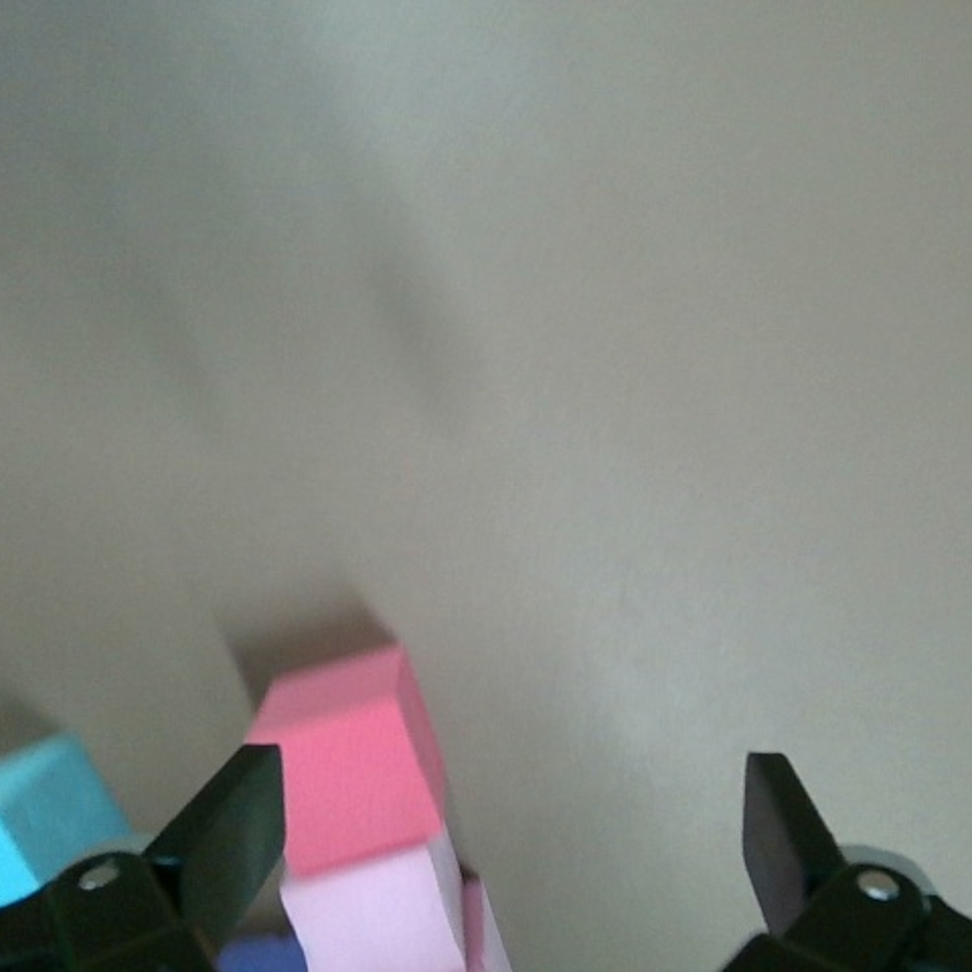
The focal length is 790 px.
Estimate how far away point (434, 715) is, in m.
0.356
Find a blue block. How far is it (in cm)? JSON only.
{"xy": [17, 819], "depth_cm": 28.5}
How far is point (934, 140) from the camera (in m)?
0.344
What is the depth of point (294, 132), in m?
0.307
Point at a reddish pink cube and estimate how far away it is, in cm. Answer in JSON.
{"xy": [349, 723], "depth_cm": 28.6}
